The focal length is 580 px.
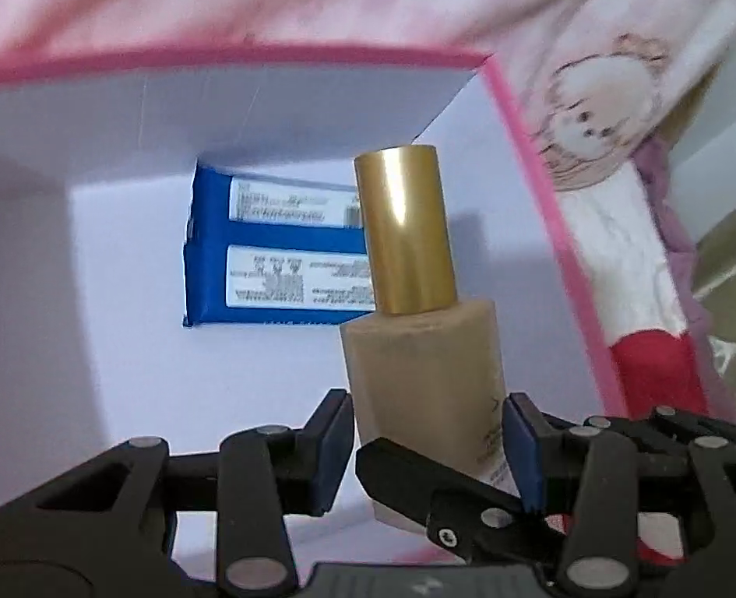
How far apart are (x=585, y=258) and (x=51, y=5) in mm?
356

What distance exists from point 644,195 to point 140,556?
45.7 cm

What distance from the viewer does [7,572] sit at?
0.183 feet

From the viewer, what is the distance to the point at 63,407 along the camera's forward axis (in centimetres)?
24.0

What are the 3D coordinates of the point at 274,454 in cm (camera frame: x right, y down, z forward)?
(-1.8, 2.9, 10.7)

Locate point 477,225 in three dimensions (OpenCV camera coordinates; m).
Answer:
(0.056, -0.038, 0.294)

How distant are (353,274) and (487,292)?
2.72 inches

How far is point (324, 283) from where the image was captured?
29.2 centimetres

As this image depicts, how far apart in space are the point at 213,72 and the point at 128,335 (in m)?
0.127

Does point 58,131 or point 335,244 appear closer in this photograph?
point 58,131

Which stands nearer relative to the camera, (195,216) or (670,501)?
(670,501)

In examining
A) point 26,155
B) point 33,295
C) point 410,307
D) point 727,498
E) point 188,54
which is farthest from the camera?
point 33,295

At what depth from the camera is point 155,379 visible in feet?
0.855

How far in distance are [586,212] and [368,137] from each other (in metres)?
0.187

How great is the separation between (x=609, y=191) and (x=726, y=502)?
39.0 centimetres

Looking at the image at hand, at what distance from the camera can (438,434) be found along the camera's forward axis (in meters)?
0.143

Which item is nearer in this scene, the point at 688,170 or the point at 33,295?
the point at 33,295

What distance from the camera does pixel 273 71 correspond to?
228 millimetres

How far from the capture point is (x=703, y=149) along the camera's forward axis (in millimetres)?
832

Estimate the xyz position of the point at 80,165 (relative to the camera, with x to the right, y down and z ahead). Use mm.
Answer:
(-137, -61, 247)

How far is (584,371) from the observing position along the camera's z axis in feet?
0.791

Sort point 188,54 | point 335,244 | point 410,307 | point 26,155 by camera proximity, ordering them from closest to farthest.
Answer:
point 410,307
point 188,54
point 26,155
point 335,244

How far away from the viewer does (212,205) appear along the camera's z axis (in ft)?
0.914
